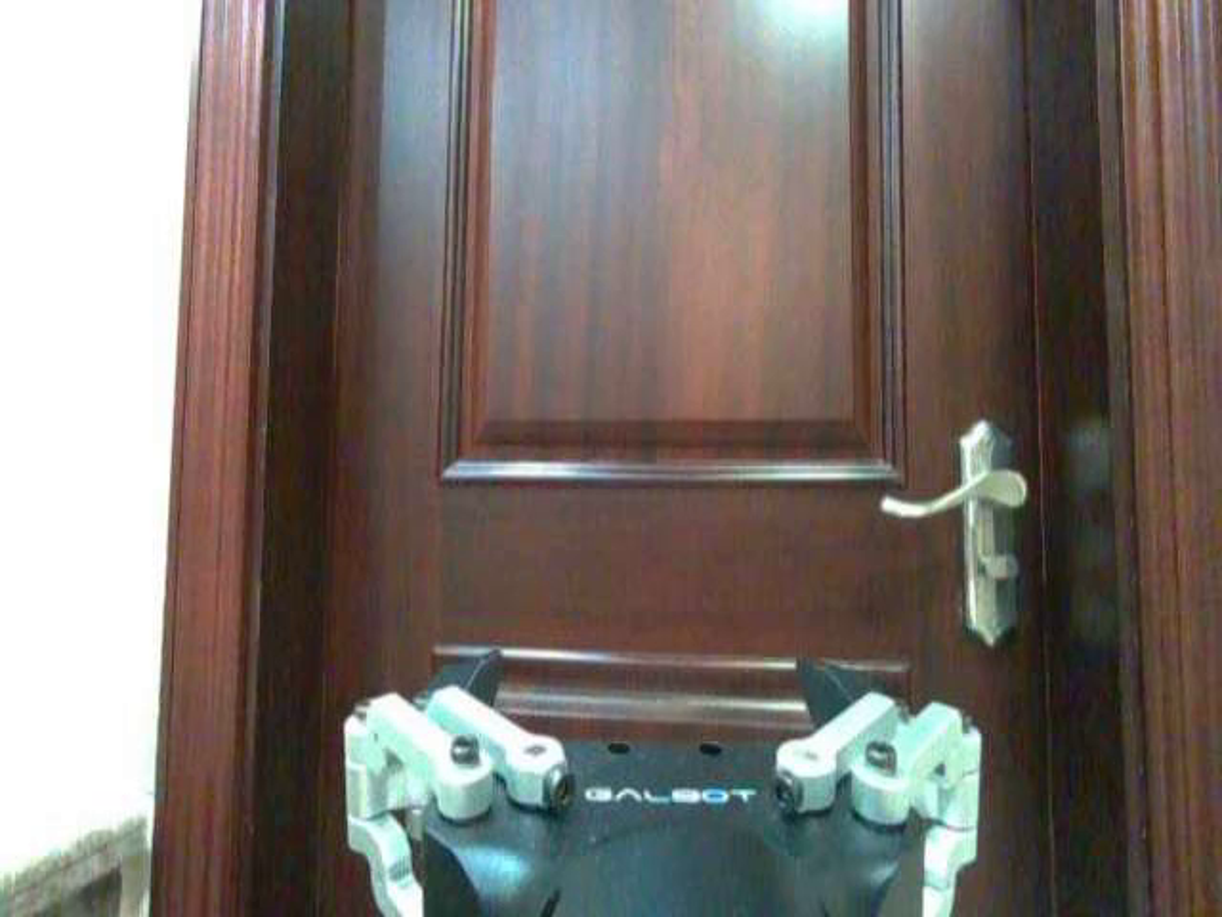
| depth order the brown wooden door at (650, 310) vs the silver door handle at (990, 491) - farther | The brown wooden door |
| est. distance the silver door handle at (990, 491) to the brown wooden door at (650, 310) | 32.4 cm |
